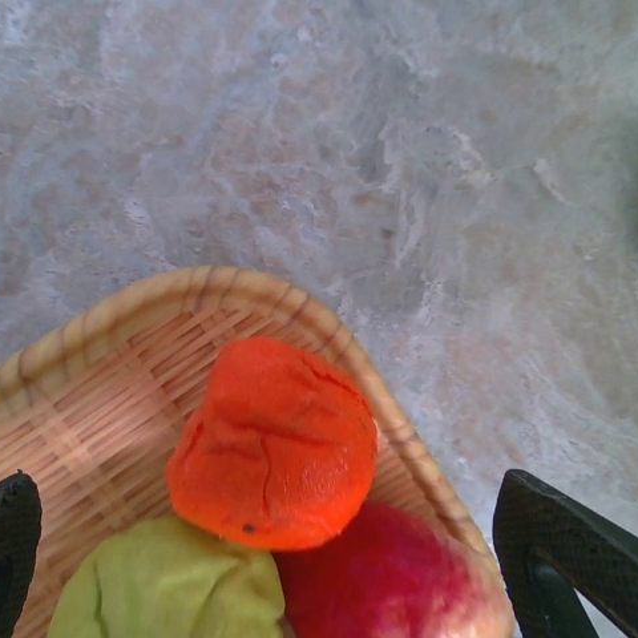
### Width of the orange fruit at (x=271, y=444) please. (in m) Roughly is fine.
0.05 m

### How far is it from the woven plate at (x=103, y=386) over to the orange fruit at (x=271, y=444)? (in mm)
71 mm

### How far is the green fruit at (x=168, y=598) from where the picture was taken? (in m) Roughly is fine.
0.14 m

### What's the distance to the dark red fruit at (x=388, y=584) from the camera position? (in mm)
142 mm

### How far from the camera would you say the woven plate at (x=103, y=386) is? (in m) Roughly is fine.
0.17 m

